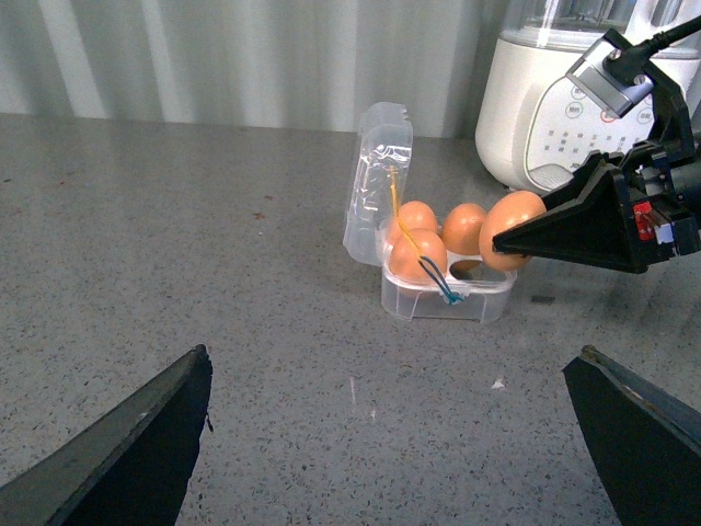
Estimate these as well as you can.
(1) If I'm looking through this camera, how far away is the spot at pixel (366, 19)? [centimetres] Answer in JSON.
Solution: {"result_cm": 66.5}
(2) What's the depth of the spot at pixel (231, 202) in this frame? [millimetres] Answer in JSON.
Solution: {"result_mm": 492}
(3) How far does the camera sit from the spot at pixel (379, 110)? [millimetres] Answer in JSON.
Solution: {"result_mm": 300}
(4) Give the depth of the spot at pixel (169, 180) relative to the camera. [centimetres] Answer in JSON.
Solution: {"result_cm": 53.9}
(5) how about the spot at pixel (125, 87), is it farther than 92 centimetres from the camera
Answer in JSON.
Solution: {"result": false}
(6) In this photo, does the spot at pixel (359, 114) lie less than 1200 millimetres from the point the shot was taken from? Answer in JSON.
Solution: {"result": true}
